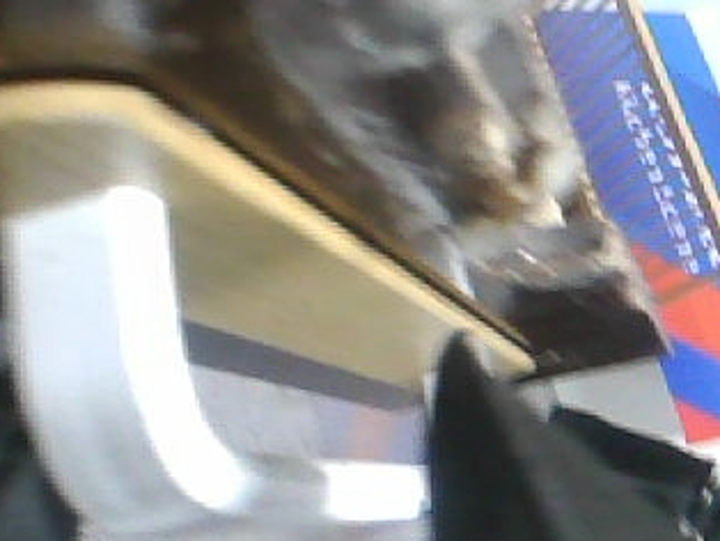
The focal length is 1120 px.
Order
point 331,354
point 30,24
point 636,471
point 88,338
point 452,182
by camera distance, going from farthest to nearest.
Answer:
point 636,471 → point 331,354 → point 452,182 → point 88,338 → point 30,24

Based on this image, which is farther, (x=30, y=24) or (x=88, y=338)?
(x=88, y=338)

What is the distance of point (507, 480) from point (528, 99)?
0.038 meters

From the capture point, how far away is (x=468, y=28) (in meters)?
0.092

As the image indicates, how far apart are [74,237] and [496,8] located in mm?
42

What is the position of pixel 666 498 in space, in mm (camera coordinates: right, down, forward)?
(122, 91, 474)

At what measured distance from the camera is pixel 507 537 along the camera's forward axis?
0.336 feet

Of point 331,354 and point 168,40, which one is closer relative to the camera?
point 168,40

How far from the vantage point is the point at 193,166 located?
0.325 ft

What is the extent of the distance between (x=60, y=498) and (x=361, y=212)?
48 millimetres

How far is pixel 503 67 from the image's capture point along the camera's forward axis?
0.104 metres

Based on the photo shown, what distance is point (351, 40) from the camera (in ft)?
0.292

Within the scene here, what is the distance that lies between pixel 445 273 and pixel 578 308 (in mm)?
60

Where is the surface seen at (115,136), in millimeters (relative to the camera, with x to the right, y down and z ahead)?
(-20, -11, 89)

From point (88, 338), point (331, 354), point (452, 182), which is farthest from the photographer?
point (331, 354)

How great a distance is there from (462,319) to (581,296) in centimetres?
2.9

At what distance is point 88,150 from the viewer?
3.56 inches

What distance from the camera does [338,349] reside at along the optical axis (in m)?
0.184

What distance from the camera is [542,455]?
4.16 inches

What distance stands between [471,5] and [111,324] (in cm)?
4.1

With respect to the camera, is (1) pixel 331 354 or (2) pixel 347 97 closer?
(2) pixel 347 97

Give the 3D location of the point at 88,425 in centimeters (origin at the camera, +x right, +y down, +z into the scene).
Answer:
(-2.4, 1.3, 9.8)

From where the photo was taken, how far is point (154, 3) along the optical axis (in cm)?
7.8
